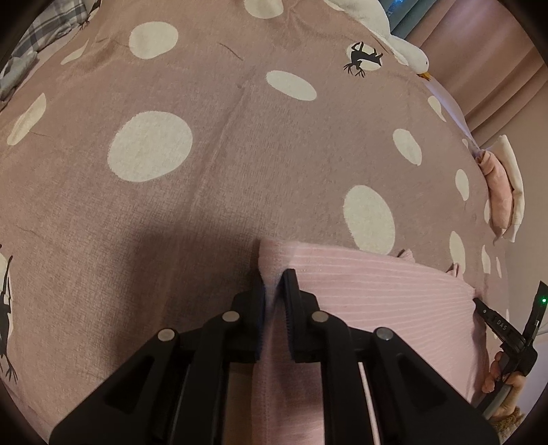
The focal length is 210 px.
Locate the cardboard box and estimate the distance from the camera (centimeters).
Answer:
I don't see the cardboard box anywhere in the frame.
